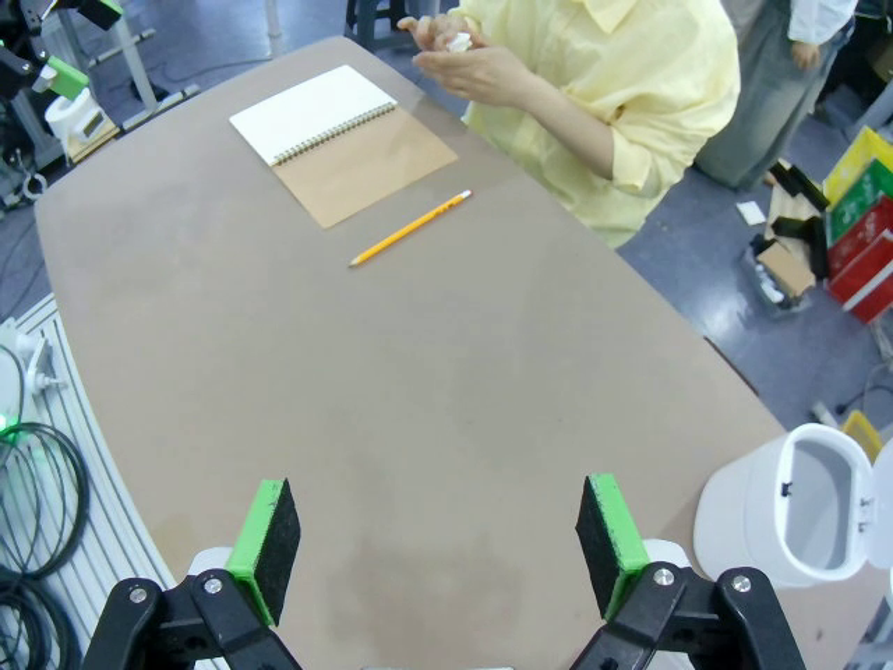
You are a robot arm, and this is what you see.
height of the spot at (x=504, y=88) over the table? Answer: 109 mm
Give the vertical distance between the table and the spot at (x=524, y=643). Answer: 0 mm
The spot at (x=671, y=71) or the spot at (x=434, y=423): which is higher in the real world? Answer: the spot at (x=671, y=71)
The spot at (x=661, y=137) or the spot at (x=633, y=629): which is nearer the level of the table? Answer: the spot at (x=661, y=137)
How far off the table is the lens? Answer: 457 mm
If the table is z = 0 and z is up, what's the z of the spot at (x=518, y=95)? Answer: 103 mm
